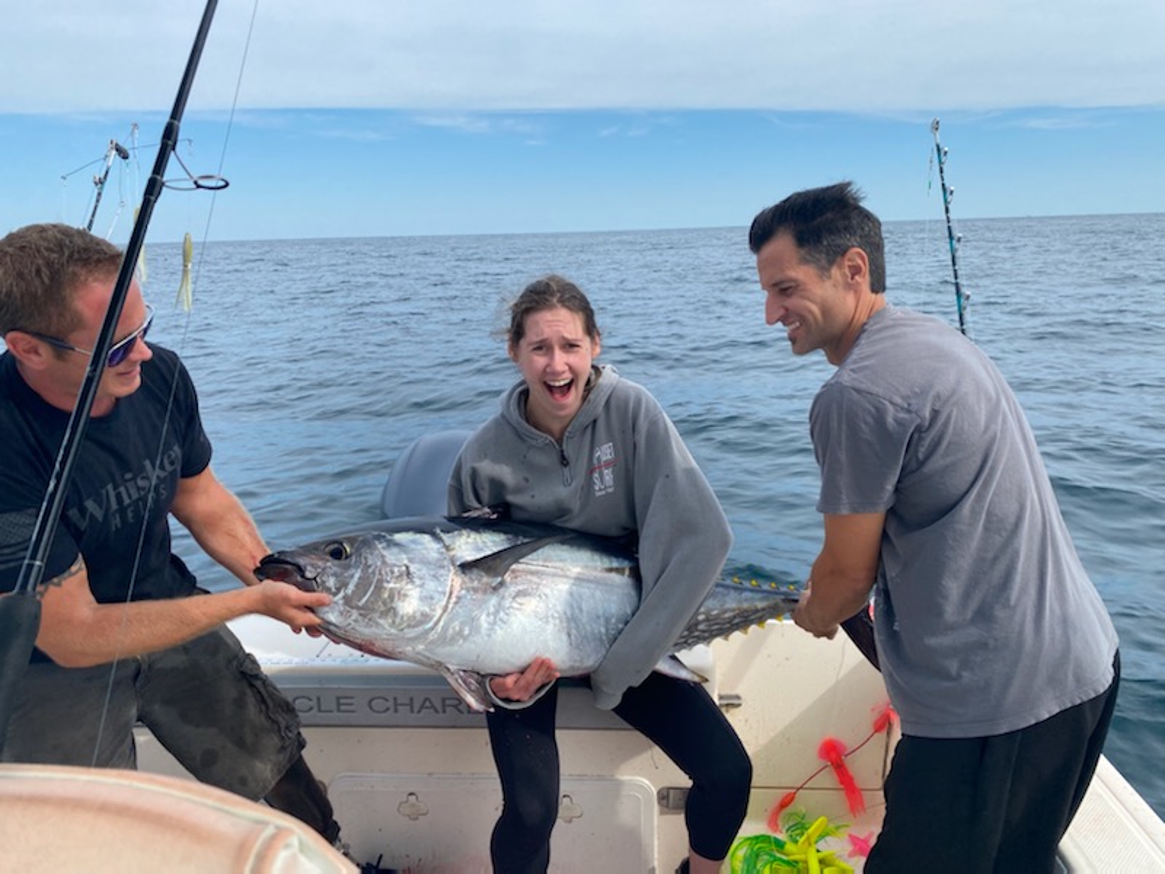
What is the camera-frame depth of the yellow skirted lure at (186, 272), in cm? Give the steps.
Edges: (185, 233), (185, 312)
Physical size across the view ~ 23.5 cm
Size in the image = 312 - 233 = 79 px
Focal length ~ 900 px
Depth = focal length * physical size / size in the image = 900 * 23.5 / 79 = 267.7 cm
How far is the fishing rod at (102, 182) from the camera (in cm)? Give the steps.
Edges: (122, 144), (84, 227)
Physical size across the view ~ 34.3 cm
Size in the image = sqrt((122 - 84)**2 + (227 - 144)**2) = 91 px
Depth = focal length * physical size / size in the image = 900 * 34.3 / 91 = 339.2 cm
